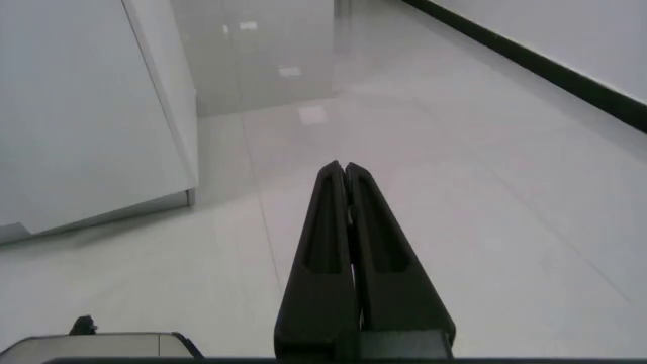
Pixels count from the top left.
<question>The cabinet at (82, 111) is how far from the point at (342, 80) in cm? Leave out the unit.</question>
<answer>98.4</answer>
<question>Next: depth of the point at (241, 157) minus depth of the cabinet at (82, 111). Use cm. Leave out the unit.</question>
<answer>41.0</answer>
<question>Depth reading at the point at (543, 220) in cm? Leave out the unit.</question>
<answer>85.5</answer>
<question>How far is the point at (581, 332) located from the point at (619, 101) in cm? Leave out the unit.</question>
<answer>96.8</answer>
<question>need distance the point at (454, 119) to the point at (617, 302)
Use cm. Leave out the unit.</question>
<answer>70.0</answer>
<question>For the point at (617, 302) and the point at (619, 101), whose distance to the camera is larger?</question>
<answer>point at (619, 101)</answer>
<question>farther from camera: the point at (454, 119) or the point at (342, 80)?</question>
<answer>point at (342, 80)</answer>
